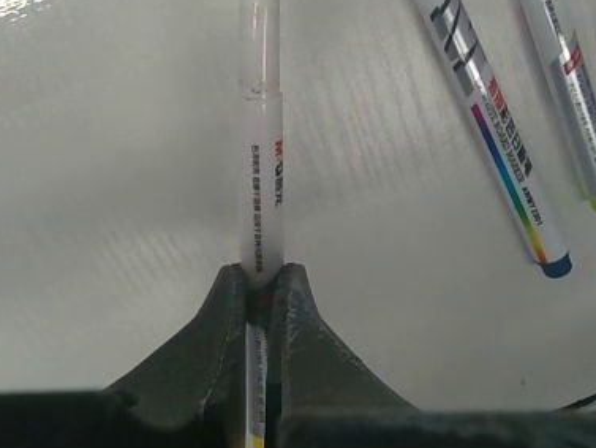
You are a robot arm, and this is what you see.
How far does the camera sit from the surface at column 127, row 398, in metres?

0.075

What distance is the surface at column 304, row 323 from the camera at, in metres?

0.106

Tell me the distance from the viewpoint to the surface at column 54, row 337. Use metres.

0.179

Tell me which of the surface at column 348, row 368 and the surface at column 369, row 235 is more distant from the lens.

surface at column 369, row 235

If I'm looking through this camera, how far away is the surface at column 377, row 64, in metres?

0.156

What's the distance between the surface at column 348, row 368 and the surface at column 38, row 242, in metres?

0.109

Please estimate how far the surface at column 369, row 235 lies from the surface at column 127, row 398. Use metres.

0.112

how far apart the surface at column 54, row 337 and the surface at column 377, row 64
Use metres.

0.119

